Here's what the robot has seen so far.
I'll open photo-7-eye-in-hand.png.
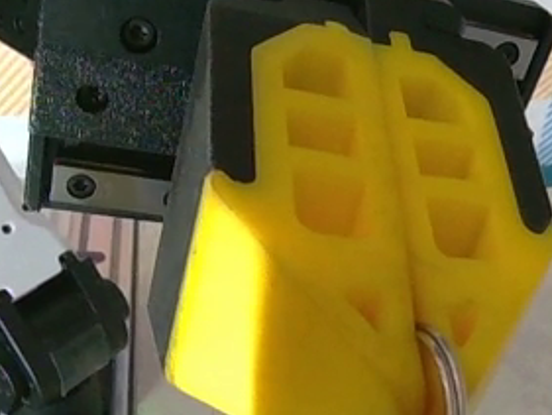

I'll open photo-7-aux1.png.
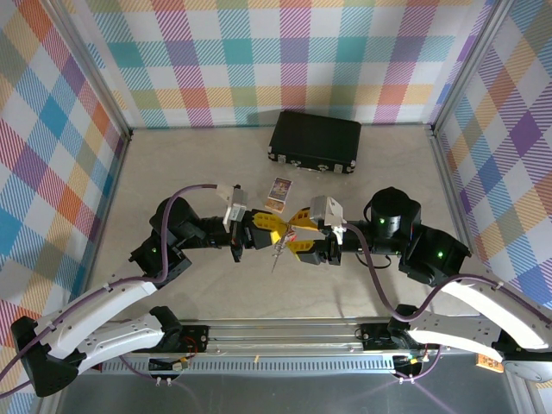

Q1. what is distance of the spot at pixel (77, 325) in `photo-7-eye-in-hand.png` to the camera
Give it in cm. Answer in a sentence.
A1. I'd estimate 45.9 centimetres.

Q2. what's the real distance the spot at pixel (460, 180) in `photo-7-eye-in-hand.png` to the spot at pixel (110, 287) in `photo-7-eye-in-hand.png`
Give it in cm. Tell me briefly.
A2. 39.9 centimetres

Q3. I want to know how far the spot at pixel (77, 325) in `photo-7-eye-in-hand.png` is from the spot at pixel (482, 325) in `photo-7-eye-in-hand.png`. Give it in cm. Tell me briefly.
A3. Just about 39.6 centimetres.

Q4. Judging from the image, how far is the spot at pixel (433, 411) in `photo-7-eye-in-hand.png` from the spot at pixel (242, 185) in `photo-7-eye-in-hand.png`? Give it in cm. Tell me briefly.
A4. approx 3.5 centimetres

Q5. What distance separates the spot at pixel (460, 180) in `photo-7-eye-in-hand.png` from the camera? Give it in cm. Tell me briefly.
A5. 11.3 centimetres or so.

